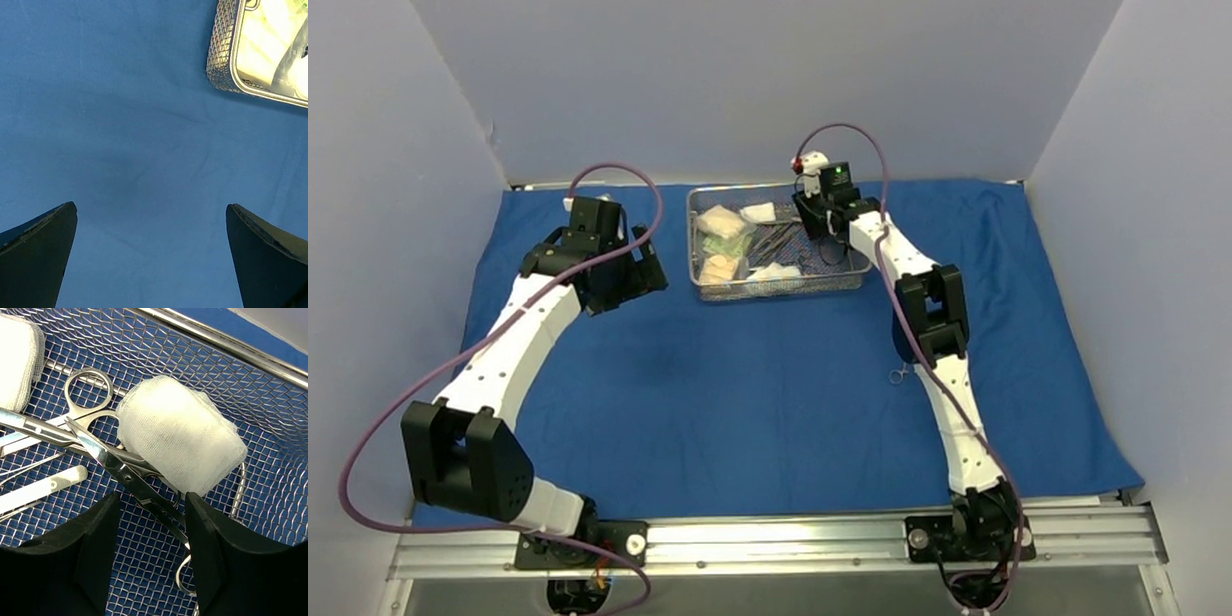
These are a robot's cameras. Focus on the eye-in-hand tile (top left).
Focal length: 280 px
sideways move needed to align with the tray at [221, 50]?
Looks like 5.7 centimetres right.
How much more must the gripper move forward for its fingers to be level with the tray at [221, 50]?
Close to 17.3 centimetres.
